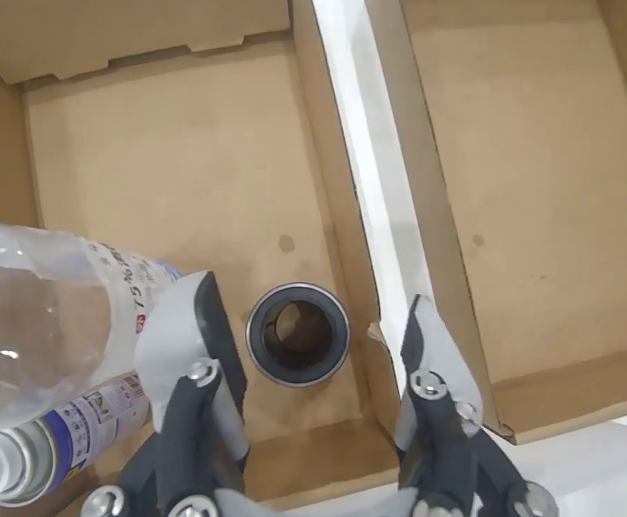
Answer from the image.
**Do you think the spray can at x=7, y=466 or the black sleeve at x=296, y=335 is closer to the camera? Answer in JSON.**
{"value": "spray can"}

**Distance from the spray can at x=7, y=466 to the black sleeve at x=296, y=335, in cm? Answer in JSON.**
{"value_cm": 15.7}

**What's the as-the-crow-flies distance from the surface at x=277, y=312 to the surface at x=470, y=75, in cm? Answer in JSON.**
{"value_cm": 23.3}

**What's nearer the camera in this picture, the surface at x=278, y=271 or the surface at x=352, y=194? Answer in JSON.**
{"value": "surface at x=352, y=194"}

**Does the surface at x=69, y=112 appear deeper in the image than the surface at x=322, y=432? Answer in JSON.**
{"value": true}

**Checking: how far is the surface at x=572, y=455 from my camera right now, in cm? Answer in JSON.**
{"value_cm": 21.8}

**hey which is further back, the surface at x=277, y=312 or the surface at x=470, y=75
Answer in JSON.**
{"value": "surface at x=470, y=75"}

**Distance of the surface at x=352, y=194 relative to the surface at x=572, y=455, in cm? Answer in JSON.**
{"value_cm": 24.7}

